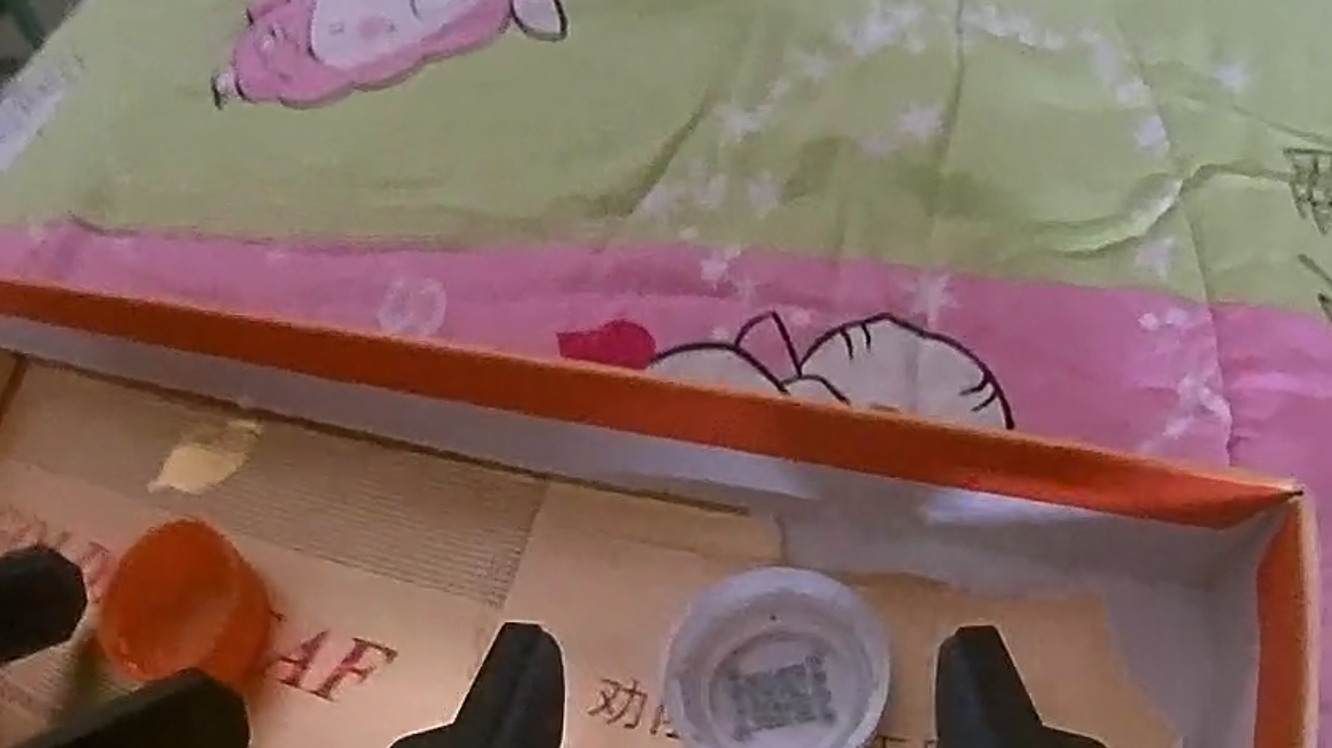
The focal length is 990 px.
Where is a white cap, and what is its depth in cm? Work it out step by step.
Pixel: (778, 666)
Edges: (682, 617), (871, 735)
Size in pixels = √((871 - 682)² + (735 - 617)²) = 223 px
True size ≈ 3.0 cm
Distance from the camera = focal length × true size / size in pixels = 990 × 3.0 / 223 = 13.3 cm
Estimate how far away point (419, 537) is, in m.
0.155
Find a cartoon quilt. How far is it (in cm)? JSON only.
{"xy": [1176, 126], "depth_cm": 19.7}
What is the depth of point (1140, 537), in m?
0.125
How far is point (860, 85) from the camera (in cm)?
20.9
